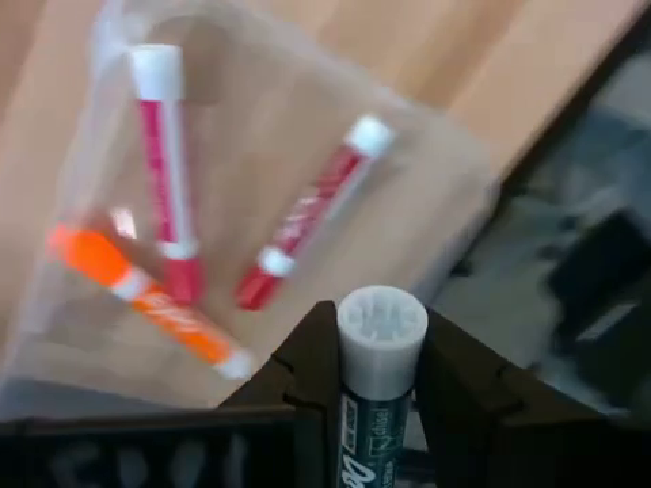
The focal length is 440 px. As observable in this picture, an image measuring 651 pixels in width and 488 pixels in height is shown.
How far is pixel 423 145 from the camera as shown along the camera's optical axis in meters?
0.235

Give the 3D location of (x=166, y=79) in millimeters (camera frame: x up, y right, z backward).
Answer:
(62, -60, -168)

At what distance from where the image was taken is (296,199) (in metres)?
0.231

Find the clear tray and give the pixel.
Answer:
[82,338]

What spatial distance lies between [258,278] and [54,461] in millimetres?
198

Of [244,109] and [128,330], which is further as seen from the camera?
[128,330]

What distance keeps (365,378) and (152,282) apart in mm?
166

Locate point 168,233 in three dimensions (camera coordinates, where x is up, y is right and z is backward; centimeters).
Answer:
(0.5, -7.2, -20.5)

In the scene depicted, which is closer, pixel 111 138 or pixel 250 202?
pixel 111 138

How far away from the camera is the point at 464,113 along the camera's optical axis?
23.1 cm

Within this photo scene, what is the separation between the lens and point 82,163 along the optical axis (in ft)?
0.639

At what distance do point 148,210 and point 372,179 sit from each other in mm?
114

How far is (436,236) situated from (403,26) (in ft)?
0.406

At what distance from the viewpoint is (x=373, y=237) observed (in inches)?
10.19

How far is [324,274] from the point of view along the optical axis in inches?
10.29

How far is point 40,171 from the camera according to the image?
0.192 meters

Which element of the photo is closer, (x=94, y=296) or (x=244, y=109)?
(x=244, y=109)

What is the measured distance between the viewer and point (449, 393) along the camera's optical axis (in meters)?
0.071
